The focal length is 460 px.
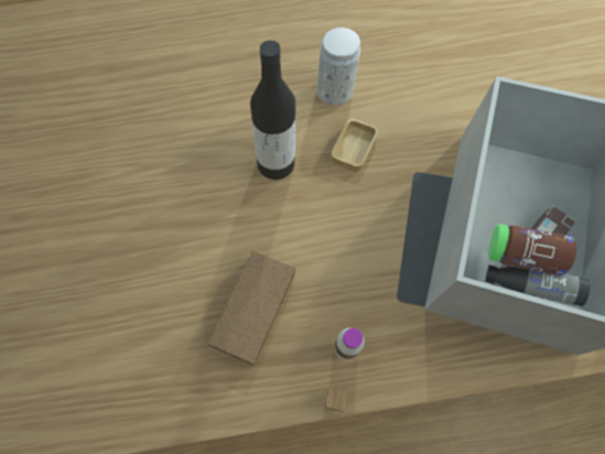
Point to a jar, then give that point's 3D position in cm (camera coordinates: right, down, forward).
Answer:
(337, 66), at (6.4, -30.1, 89.7)

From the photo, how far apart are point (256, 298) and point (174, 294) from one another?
155 millimetres

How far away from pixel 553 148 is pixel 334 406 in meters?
0.641

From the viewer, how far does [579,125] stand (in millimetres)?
859

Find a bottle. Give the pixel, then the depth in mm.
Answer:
[541,284], 755 mm

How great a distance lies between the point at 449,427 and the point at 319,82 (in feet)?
3.573

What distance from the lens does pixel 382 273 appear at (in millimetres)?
850

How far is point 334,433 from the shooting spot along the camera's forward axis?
1.389 meters

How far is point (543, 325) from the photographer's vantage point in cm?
72.7

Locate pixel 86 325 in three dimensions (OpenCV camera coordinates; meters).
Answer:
(-0.387, 0.176, 0.793)

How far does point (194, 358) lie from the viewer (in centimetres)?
77.5

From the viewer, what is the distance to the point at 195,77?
102.9 cm

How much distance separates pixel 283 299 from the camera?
82.0 centimetres

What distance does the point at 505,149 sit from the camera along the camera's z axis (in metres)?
0.963

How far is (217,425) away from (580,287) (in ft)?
2.011

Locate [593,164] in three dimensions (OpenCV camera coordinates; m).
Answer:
(0.556, -0.117, 0.936)
